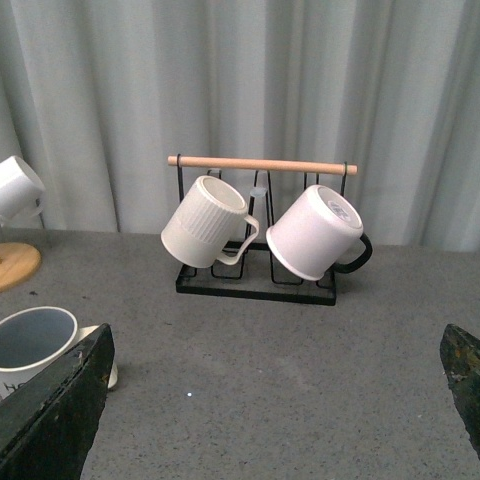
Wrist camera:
Centering the tool tip on the smooth white mug at (316,235) calls for a sideways translation of 84 mm to the right.
The distance separating the ribbed mug at (207,225) from the fingertips is 394 mm.
The approach depth from the fingertips to the smooth white mug at (316,235) is about 331 mm.
